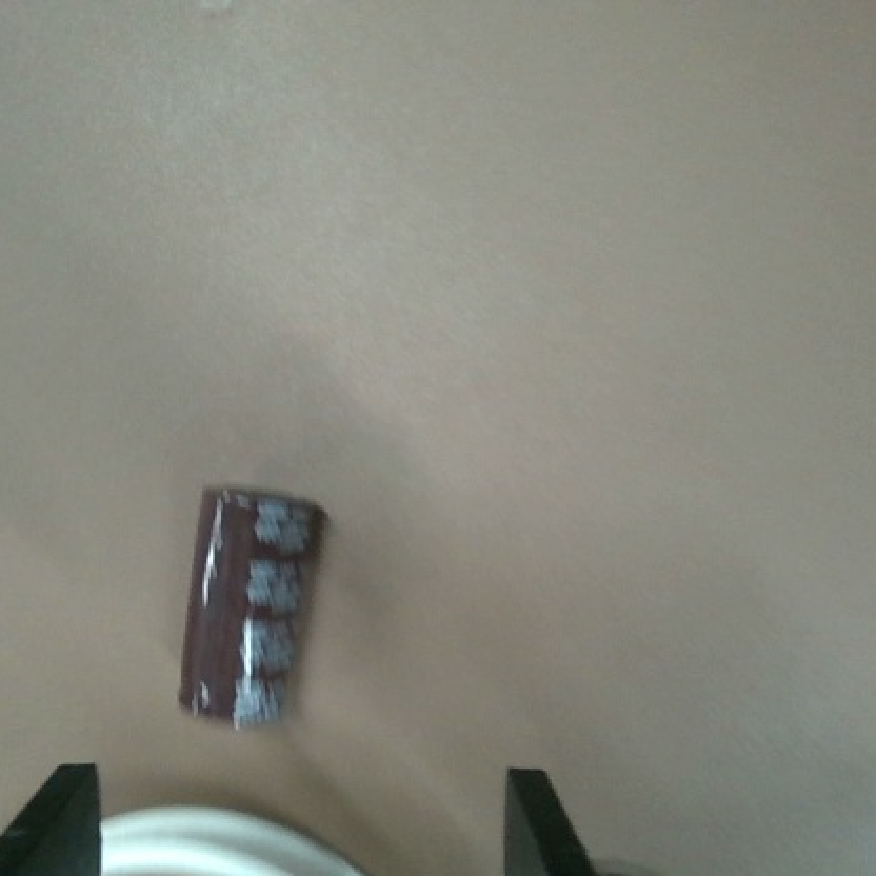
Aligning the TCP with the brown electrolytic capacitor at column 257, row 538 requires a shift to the left.
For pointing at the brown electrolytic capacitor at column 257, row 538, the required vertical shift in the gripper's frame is up.
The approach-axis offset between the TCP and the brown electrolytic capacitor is 1.9 in.
